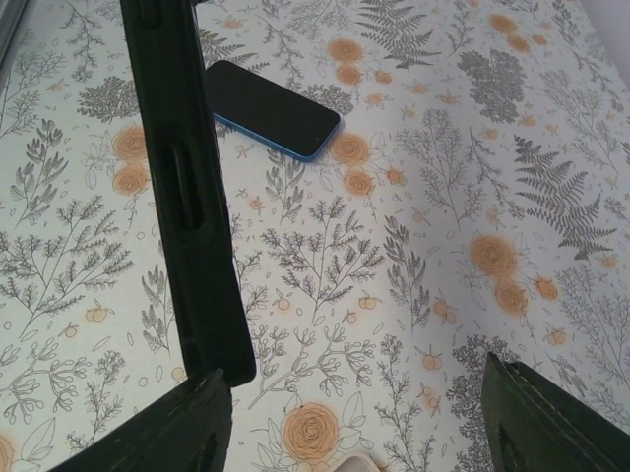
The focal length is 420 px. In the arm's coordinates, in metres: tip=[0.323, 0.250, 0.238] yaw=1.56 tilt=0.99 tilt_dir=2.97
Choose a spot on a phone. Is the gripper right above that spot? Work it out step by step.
Phone: pixel (255, 105)
Going straight down, the gripper lands at: (289, 452)
Offset right in the picture ≈ -0.062 m
Offset up in the picture ≈ 0.303 m
Picture right, in the arm's axes = (cos(yaw), sin(yaw)) = (cos(1.56), sin(1.56)) = (0.011, 1.000)
Picture up, in the arm's axes = (-sin(yaw), cos(yaw)) = (-1.000, 0.011)
Move = offset right * picture right + offset up * picture up = -0.062 * (0.011, 1.000) + 0.303 * (-1.000, 0.011) = (-0.304, -0.059) m
Target = tip + move = (0.323, 0.250) + (-0.304, -0.059) = (0.019, 0.191) m
Length of the move = sqrt((-0.304)^2 + (-0.059)^2) = 0.310 m
Lined up (within 0.02 m)? 0.310 >= 0.02, so no
